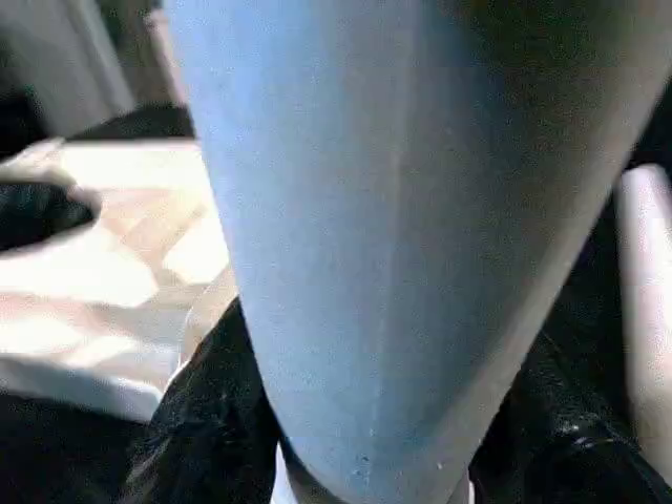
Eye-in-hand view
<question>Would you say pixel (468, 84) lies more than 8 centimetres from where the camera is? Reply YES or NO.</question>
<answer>NO</answer>
